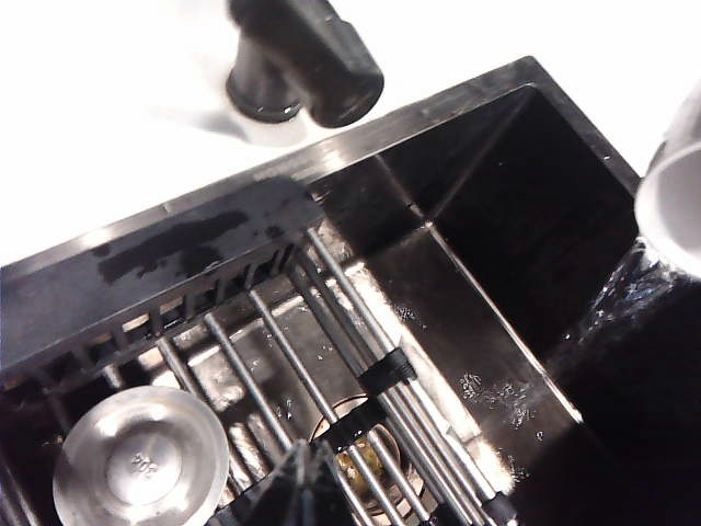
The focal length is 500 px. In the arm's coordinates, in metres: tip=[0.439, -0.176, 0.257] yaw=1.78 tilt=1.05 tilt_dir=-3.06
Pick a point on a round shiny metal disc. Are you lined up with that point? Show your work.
Round shiny metal disc: pixel (145, 459)
Going straight down, the gripper lands at: (263, 517)
Gap right in the picture ≈ -0.061 m
Gap up in the picture ≈ 0.028 m
Picture right, in the arm's axes = (cos(yaw), sin(yaw)) = (cos(1.78), sin(1.78)) = (-0.208, 0.978)
Picture up, in the arm's axes = (-sin(yaw), cos(yaw)) = (-0.978, -0.208)
Move = gap right · picture right + gap up · picture up = -0.061 · (-0.208, 0.978) + 0.028 · (-0.978, -0.208) = (-0.015, -0.065) m
New position = tip + move = (0.439, -0.176) + (-0.015, -0.065) = (0.424, -0.241) m
Distance to move = √((-0.015)² + (-0.065)²) = 0.067 m
Lined up (within 0.02 m)? 0.067 ≥ 0.02, so no
